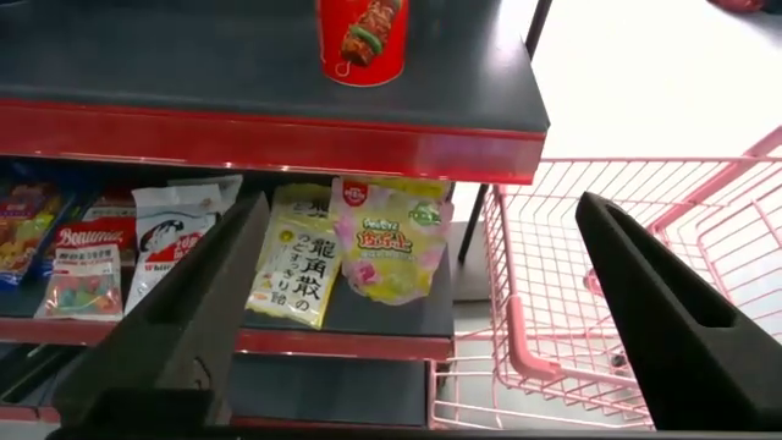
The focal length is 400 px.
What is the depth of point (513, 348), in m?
0.406
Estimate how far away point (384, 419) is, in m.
0.917
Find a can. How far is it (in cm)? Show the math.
Pixel: (362, 23)
Endpoints: (320, 43), (405, 43)
Size in the image = 405 - 320 = 85 px
Actual size: about 6.1 cm
Distance from the camera = focal length * actual size / size in the image = 400 * 6.1 / 85 = 28.7 cm
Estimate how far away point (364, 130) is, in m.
0.286
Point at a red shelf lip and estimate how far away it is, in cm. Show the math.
Pixel: (104, 133)
Endpoints: (269, 169), (272, 116)
Size in the image = sqrt((272 - 269)^2 + (169 - 116)^2) = 53 px
Actual size: about 3.9 cm
Distance from the camera = focal length * actual size / size in the image = 400 * 3.9 / 53 = 29.4 cm
